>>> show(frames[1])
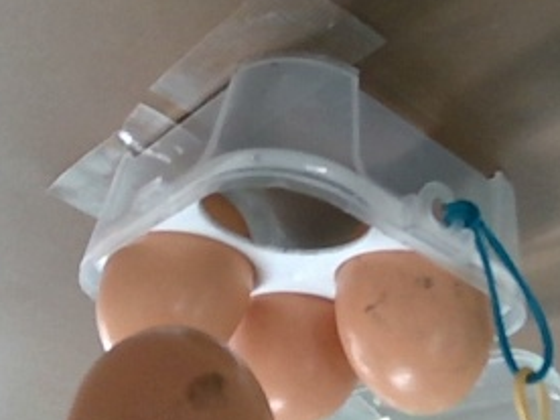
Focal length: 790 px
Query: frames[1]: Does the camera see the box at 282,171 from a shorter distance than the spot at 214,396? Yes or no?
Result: no
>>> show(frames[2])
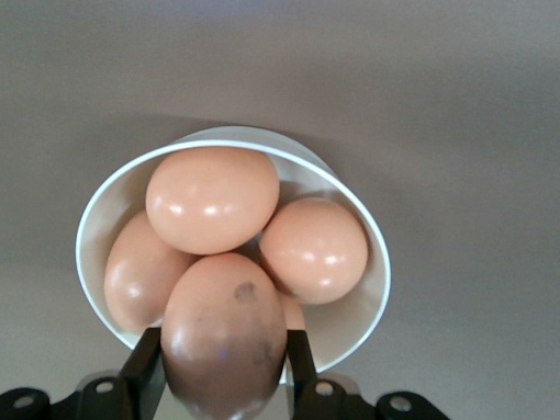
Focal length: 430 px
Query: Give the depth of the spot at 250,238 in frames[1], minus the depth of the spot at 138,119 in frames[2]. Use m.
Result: 0.040 m
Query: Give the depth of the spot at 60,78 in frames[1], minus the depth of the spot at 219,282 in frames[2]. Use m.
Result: 0.071 m
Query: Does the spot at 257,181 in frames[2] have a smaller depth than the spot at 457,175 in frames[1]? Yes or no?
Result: yes
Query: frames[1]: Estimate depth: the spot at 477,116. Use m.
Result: 0.200 m
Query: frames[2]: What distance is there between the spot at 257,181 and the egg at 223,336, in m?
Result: 0.052 m
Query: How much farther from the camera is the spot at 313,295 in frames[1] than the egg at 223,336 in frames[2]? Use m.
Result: 0.104 m
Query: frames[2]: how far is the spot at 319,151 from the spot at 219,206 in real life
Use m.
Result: 0.058 m
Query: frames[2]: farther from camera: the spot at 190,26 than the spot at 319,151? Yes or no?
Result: no
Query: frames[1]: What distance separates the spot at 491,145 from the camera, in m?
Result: 0.208 m
